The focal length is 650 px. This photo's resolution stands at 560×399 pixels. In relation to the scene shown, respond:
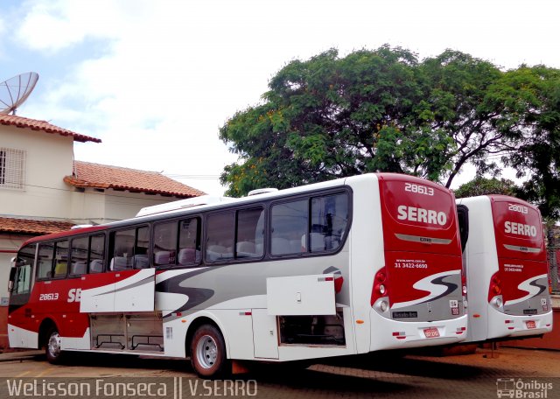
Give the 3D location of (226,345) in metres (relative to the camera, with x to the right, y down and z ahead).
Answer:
(-0.86, 2.33, 10.38)

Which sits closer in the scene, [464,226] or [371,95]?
[464,226]

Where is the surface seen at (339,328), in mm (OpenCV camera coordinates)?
(808, 1741, 8758)

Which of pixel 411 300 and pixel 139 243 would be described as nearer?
pixel 411 300

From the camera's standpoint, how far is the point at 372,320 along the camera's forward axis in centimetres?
833

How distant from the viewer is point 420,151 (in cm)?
1644

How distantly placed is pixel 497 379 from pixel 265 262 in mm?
4654

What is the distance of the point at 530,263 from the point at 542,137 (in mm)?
7073

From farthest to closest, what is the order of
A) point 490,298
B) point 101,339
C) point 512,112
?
1. point 512,112
2. point 101,339
3. point 490,298

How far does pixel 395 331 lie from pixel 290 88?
1138 cm

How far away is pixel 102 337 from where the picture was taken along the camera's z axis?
13.2m

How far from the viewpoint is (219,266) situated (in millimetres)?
10703

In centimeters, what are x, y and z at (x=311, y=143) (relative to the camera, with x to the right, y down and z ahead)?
(84, -146, 1706)

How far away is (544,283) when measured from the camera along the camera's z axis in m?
12.0

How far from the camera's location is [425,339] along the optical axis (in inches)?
344

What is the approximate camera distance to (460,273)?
31.7 feet

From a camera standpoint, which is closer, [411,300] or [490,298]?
[411,300]

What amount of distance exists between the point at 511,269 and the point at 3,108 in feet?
62.2

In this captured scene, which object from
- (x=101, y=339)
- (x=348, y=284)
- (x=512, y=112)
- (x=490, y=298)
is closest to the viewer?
(x=348, y=284)

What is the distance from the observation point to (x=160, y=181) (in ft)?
83.2

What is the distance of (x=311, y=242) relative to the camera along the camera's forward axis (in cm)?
927

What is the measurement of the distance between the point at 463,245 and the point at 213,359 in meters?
4.66

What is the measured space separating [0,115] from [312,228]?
50.4ft
